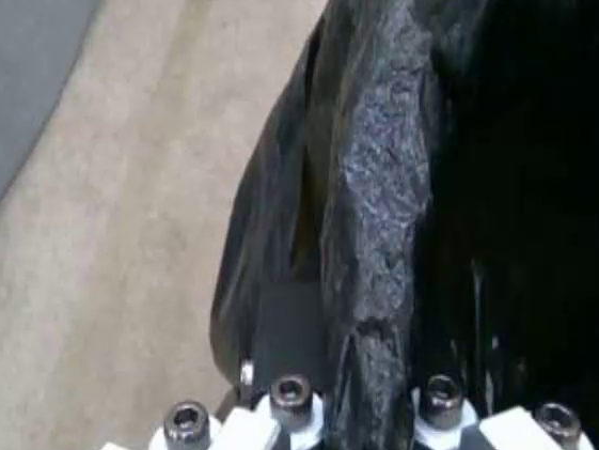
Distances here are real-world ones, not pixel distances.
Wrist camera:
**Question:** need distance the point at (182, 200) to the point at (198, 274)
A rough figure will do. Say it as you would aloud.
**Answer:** eight centimetres

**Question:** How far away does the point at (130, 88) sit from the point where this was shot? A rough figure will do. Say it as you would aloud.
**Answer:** sixty-six centimetres

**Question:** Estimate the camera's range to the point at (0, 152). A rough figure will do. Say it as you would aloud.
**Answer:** fifty-seven centimetres

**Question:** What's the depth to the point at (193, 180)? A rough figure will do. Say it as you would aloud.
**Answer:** fifty-eight centimetres

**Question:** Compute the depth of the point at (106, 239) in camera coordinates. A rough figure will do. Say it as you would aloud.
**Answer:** fifty-four centimetres

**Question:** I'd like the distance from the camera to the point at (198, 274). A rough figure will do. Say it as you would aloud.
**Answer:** fifty-one centimetres

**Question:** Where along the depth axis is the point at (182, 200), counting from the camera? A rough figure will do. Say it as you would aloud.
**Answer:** fifty-six centimetres

